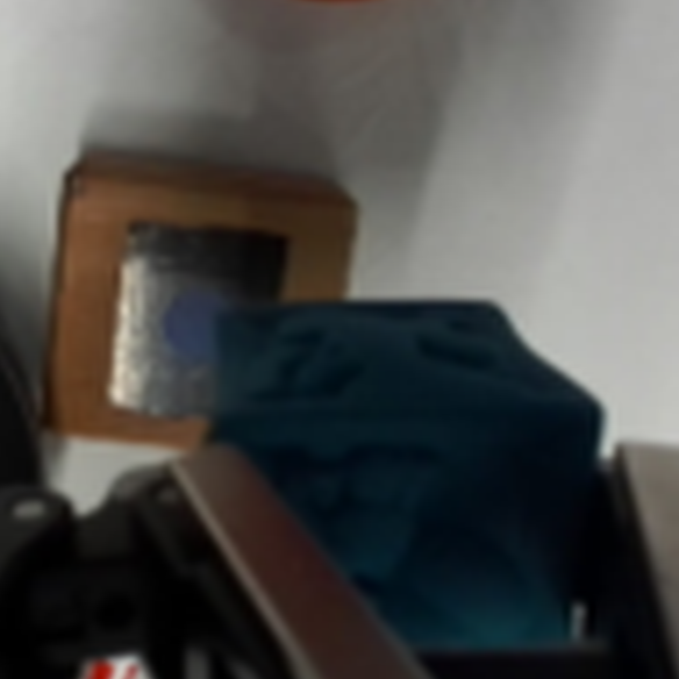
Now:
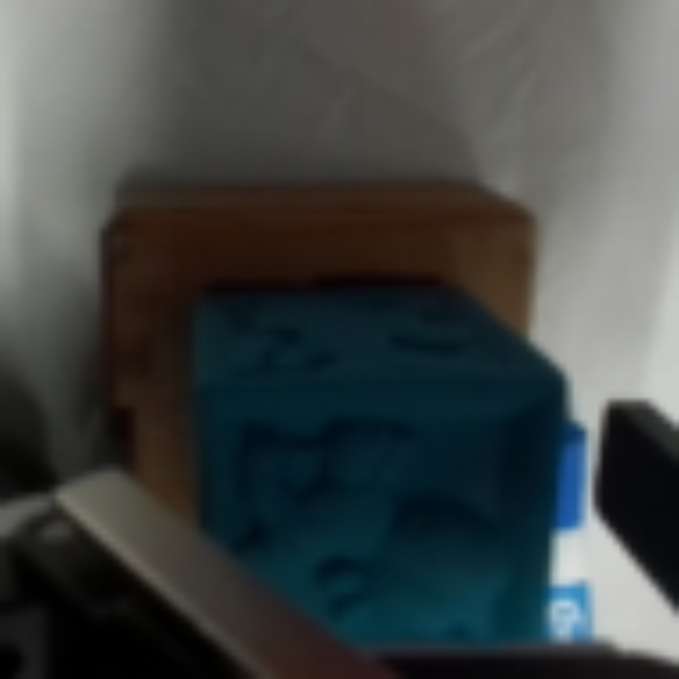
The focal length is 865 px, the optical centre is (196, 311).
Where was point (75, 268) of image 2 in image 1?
[43, 196]
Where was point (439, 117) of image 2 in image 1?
[313, 129]
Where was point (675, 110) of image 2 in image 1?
[475, 147]
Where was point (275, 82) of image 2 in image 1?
[201, 88]
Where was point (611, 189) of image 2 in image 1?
[426, 196]
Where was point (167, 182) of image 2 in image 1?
[117, 148]
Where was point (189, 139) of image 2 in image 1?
[136, 120]
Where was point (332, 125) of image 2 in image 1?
[238, 124]
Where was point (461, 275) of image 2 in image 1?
[302, 236]
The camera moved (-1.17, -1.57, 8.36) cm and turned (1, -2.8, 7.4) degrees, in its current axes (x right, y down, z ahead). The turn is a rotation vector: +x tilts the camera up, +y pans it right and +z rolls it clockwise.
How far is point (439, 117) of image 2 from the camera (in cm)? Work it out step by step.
In image 1: (313, 129)
Lens distortion: small
Corrected for the turn = (313, 129) rotated by (-1, 2.8, -7.4) degrees = (332, 127)
Disparity in x = 332 − 439 = -107 px
Pixels from centre = 332 − 196 = 136 px
Depth = (focal length × move right − pixels from centre × move ahead) ÷ disparity = (865 × (-1.17) − 136 × 8.36) ÷ (-107) = (-1012.05 − 1136.96) ÷ (-107) = -2149.01 ÷ (-107) = 20.1 cm
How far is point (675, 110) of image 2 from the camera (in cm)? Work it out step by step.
In image 1: (475, 147)
Lens distortion: small
Corrected for the turn = (475, 147) rotated by (-1, 2.8, -7.4) degrees = (498, 122)
Disparity in x = 498 − 675 = -177 px
Pixels from centre = 498 − 196 = 302 px
Depth = (focal length × move right − pixels from centre × move ahead) ÷ disparity = (865 × (-1.17) − 302 × 8.36) ÷ (-177) = (-1012.05 − 2524.72) ÷ (-177) = -3536.77 ÷ (-177) = 20.0 cm
